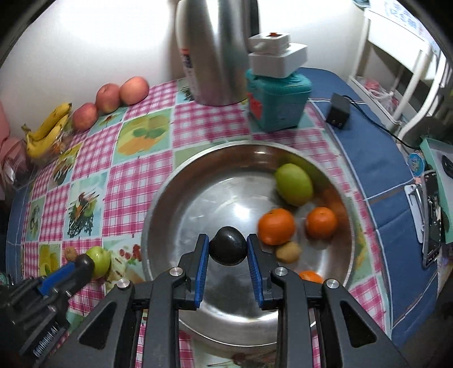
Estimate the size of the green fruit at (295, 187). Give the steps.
Physical size ≈ 4.8 cm
Endpoints: (281, 166), (306, 202)
Size in pixels = √((306 - 281)² + (202 - 166)²) = 44 px
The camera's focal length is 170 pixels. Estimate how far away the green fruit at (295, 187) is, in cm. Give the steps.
Depth = focal length × physical size / size in pixels = 170 × 4.8 / 44 = 18.5 cm
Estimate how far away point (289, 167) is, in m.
0.181
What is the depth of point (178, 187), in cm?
19.8
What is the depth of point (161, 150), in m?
0.253
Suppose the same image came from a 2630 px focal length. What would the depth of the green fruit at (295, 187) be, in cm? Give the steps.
Depth = focal length × physical size / size in pixels = 2630 × 4.8 / 44 = 286.9 cm
